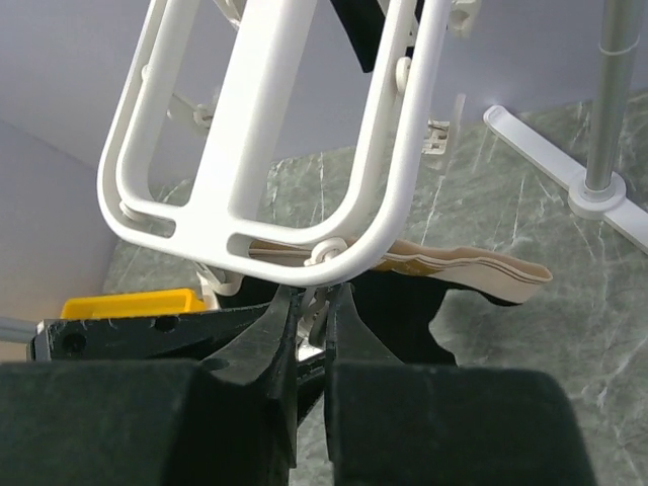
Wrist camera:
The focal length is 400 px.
> So is pixel (57, 124) further from the camera than 50 centimetres, would you say? (Y/N)
Y.
> What is the direct line distance between pixel (478, 117) and pixel (279, 49)?
~52.3 centimetres
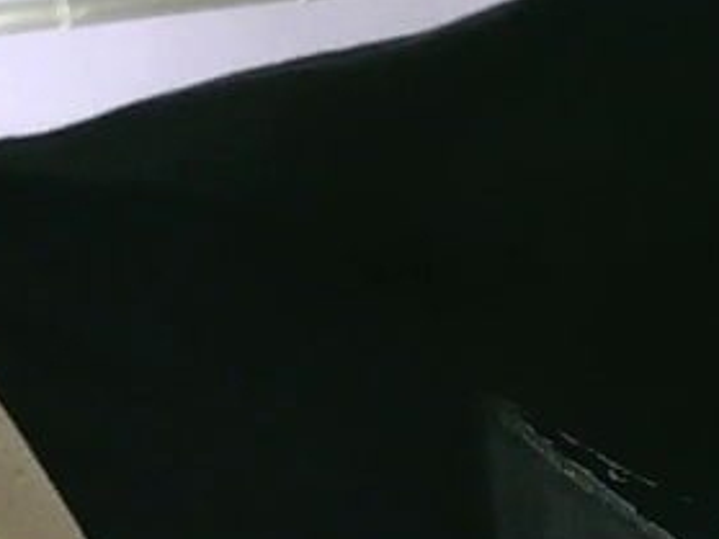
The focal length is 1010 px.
> So is pixel (480, 290) further from the camera than 10 centimetres, would you say? (Y/N)
Y.
> What is the direct line distance between pixel (529, 488) and pixel (712, 382)?
~8.0 centimetres
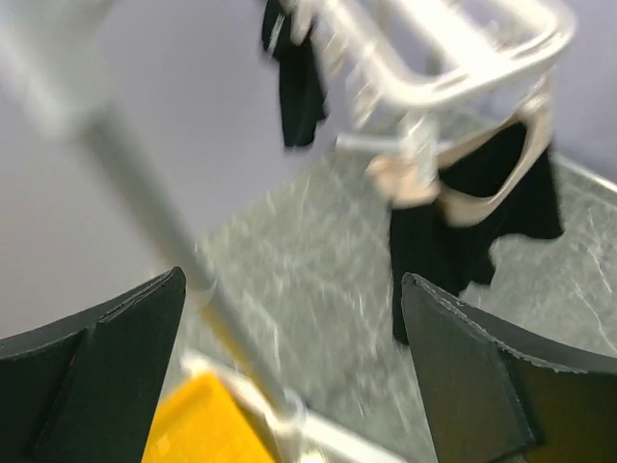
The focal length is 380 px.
> So is pixel (100, 430) further from the camera than 4 centimetres, would you say? (Y/N)
Y.
> What is the direct line distance between pixel (100, 430) and pixel (145, 70)?
~55.5 centimetres
